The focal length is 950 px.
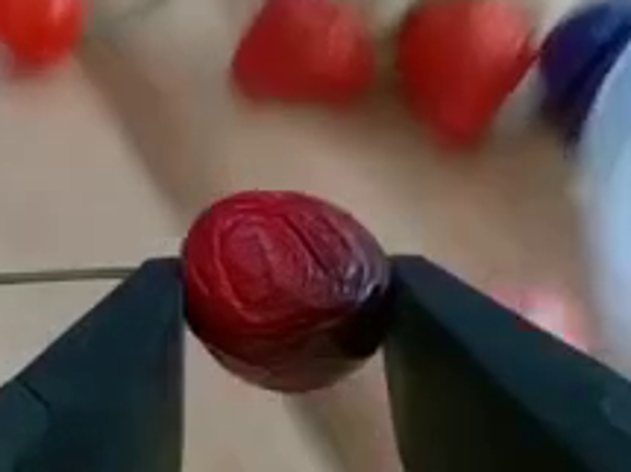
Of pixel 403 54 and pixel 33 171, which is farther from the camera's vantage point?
pixel 403 54

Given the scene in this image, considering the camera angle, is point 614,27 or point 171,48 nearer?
point 614,27

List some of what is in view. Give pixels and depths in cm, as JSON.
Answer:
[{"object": "small dark red cherry", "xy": [283, 285], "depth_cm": 9.8}]

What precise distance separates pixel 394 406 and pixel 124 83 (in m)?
0.15

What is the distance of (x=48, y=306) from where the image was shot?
18.6cm

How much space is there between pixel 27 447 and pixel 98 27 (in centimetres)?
19.1

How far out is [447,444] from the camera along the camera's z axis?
8.7 centimetres

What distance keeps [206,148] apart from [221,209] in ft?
0.38

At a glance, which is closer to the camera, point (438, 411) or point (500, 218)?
point (438, 411)

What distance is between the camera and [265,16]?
0.725 feet

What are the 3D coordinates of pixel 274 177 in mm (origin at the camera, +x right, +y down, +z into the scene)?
(-10, -14, 216)

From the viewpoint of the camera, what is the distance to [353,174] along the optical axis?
219 millimetres

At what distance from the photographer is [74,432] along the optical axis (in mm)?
67

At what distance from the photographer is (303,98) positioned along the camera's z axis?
228 mm

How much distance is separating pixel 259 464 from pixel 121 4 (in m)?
0.13

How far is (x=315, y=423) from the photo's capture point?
0.18 metres

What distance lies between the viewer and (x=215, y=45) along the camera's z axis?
0.789 feet

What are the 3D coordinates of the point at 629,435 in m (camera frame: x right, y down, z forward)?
(0.021, 0.013, 0.070)
